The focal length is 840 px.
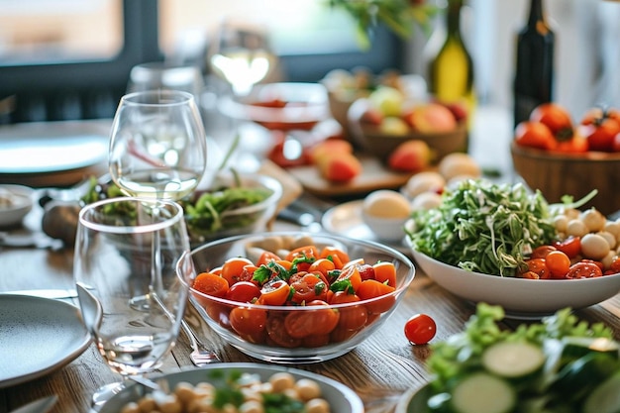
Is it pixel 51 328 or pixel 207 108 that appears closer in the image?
pixel 51 328

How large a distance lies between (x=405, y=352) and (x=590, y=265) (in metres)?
0.29

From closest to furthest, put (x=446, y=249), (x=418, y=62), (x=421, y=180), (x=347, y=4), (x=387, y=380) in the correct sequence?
(x=387, y=380)
(x=446, y=249)
(x=421, y=180)
(x=347, y=4)
(x=418, y=62)

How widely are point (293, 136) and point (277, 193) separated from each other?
833 millimetres

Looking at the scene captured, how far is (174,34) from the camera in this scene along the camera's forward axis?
3.81 m

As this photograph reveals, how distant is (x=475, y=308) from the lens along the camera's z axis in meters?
1.26

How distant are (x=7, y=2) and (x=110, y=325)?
305 centimetres

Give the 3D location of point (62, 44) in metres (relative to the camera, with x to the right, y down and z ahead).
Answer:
(-1.09, -0.72, 3.73)

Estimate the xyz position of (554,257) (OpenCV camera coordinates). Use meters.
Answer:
(0.34, 0.07, 1.17)

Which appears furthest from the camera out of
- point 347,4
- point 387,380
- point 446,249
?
point 347,4

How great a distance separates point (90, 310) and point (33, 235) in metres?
0.77

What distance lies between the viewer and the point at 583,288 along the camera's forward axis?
1147 millimetres

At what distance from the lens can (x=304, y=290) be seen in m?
1.04

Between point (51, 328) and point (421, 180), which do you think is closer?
point (51, 328)

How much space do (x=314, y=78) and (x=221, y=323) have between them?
301 centimetres

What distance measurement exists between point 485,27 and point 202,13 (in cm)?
128

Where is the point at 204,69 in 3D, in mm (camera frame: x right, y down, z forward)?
(-300, -388, 2395)

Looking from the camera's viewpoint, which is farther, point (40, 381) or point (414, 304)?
point (414, 304)

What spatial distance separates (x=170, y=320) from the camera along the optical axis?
0.92 meters

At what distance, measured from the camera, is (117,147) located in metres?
1.23

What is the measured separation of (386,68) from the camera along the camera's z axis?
4105 mm

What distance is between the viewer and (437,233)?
4.18 ft

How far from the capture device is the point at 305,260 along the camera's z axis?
113 cm
